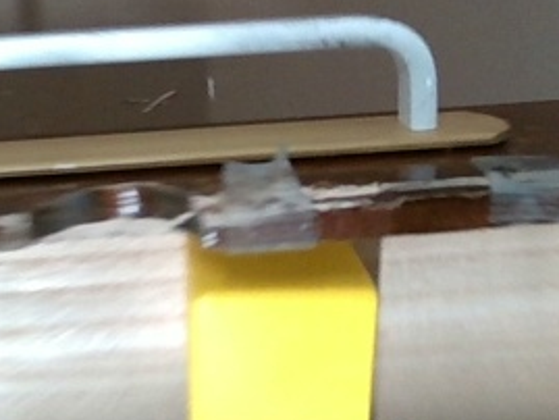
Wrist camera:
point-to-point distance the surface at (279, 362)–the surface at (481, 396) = 11 cm.
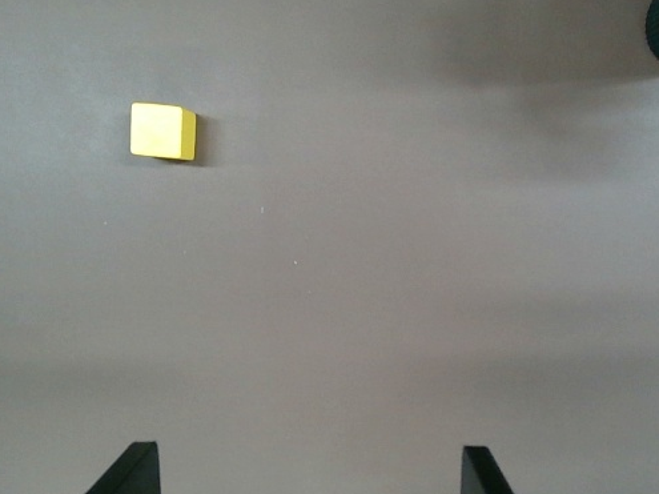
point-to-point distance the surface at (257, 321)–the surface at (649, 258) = 45 cm.
